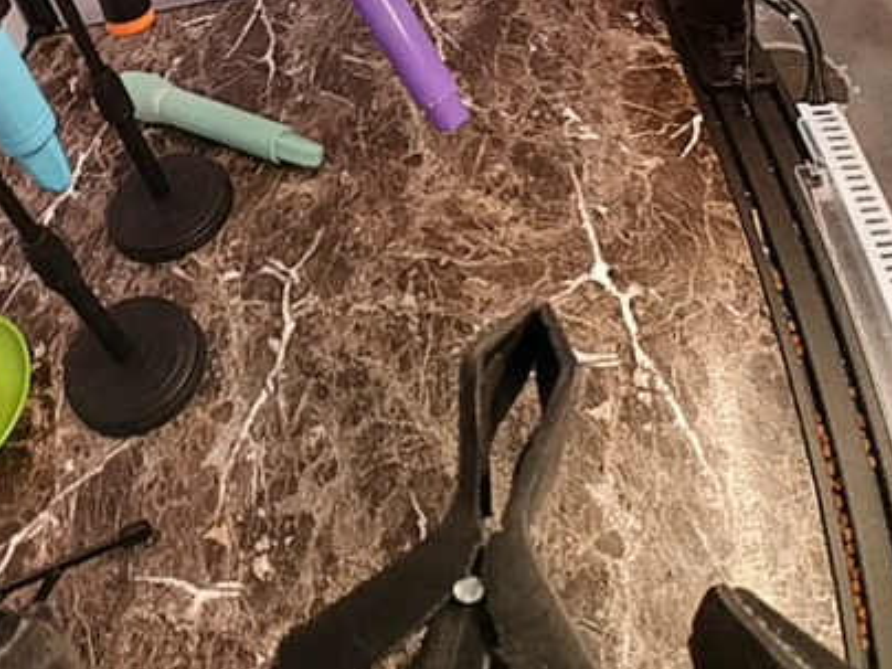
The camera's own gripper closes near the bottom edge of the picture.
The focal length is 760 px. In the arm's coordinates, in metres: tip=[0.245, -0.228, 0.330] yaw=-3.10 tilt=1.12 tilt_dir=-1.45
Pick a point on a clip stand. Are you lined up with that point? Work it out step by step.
Clip stand: at (135, 365)
Where the gripper would land, going straight down: (392, 653)
Error right in the picture ≈ -0.219 m
Error up in the picture ≈ 0.241 m
Picture right, in the arm's axes = (cos(yaw), sin(yaw)) = (cos(-3.10), sin(-3.10)) = (-0.999, -0.042)
Picture up, in the arm's axes = (-sin(yaw), cos(yaw)) = (0.042, -0.999)
Move = error right × picture right + error up × picture up = -0.219 × (-0.999, -0.042) + 0.241 × (0.042, -0.999) = (0.229, -0.232) m
Target = tip + move = (0.245, -0.228) + (0.229, -0.232) = (0.474, -0.460) m
Length of the move = √(0.229² + (-0.232)²) = 0.326 m
Lined up (within 0.02 m)? 0.326 ≥ 0.02, so no
